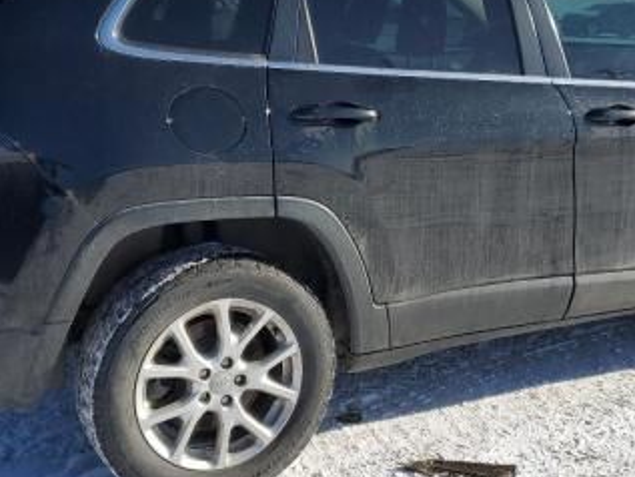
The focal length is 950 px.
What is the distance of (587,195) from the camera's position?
3.42 metres

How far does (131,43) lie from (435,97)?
3.29 feet

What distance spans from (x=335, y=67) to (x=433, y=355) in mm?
1626

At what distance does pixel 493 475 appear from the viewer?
316 cm

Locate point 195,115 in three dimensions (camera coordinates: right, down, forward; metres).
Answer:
(-0.36, -0.37, 2.84)

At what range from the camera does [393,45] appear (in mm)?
3162

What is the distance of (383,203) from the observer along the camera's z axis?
3086 mm

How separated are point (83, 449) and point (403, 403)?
1.19 meters

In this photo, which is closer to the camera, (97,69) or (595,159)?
(97,69)

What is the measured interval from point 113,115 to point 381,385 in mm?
1709

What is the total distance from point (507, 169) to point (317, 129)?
2.41 ft

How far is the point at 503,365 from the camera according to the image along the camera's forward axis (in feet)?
13.3

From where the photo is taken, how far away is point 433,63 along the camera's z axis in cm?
321

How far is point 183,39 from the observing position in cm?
289

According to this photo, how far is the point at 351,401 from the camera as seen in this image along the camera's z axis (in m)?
3.76

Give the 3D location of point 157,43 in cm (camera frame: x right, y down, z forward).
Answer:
(-48, -58, 286)

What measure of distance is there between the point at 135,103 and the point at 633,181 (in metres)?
1.86

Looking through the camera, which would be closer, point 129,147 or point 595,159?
point 129,147

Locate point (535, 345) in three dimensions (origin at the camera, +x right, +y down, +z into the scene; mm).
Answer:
(979, 480, 4242)

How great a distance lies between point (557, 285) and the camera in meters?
3.44
